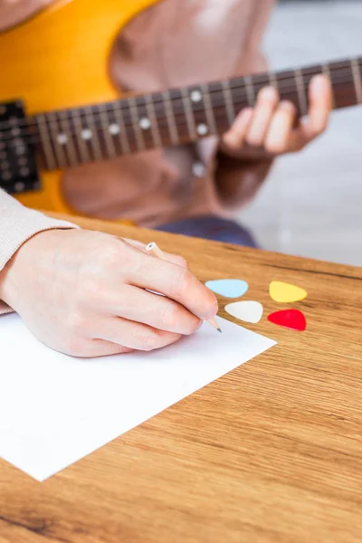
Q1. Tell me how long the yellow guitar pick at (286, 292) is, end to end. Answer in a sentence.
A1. End to end, the yellow guitar pick at (286, 292) spans about 2.6 cm.

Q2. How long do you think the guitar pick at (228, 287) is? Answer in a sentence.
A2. In the real world, the longest dimension of the guitar pick at (228, 287) is about 3.1 cm.

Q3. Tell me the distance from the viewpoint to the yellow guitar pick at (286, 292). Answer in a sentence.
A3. The depth of the yellow guitar pick at (286, 292) is 76.7 cm.

